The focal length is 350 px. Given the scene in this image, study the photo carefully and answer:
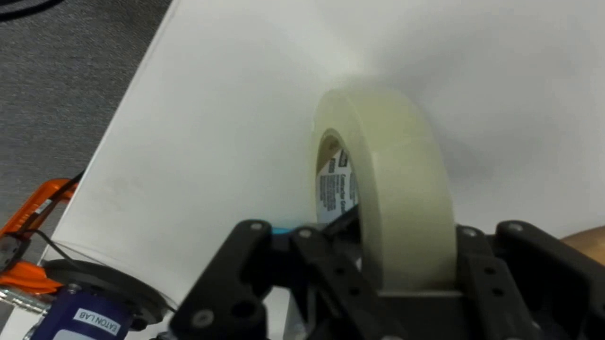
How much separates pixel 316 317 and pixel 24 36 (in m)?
1.462

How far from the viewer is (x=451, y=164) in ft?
0.722

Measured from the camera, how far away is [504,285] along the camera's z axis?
0.090 m

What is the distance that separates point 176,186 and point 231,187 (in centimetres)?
4.5

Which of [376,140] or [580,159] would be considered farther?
[580,159]

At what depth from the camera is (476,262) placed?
0.330 ft

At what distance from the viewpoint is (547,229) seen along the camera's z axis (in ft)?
0.825

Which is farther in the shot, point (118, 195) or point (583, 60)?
point (118, 195)

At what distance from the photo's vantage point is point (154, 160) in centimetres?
25.0

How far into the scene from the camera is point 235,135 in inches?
8.81

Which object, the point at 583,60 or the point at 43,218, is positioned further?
the point at 43,218

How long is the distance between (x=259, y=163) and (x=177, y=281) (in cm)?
23.9

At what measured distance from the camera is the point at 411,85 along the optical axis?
0.602 feet

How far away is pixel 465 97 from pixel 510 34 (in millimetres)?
36

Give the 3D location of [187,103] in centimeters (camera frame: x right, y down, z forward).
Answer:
(-7.0, -4.1, 21.0)

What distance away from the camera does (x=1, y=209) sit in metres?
1.967

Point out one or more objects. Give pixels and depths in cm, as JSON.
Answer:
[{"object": "orange clamp", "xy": [40, 203], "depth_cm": 42.5}, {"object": "tape", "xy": [406, 189], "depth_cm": 11.5}]

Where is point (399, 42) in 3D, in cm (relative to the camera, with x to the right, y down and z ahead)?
(4.6, -6.2, 16.8)
